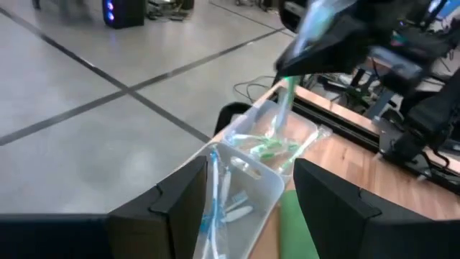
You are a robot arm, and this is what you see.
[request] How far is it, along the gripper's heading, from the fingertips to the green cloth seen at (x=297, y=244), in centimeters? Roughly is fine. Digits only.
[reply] 17
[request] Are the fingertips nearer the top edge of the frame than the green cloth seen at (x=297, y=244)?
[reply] yes
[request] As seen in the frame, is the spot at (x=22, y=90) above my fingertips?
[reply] yes
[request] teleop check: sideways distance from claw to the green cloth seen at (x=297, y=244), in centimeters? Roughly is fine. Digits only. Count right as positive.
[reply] +9
